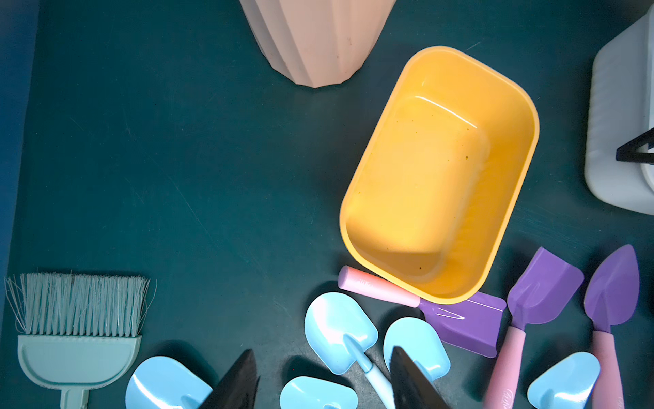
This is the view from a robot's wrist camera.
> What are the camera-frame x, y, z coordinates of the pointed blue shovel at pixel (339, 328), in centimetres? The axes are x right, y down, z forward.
[1.8, 12.4, 26.6]
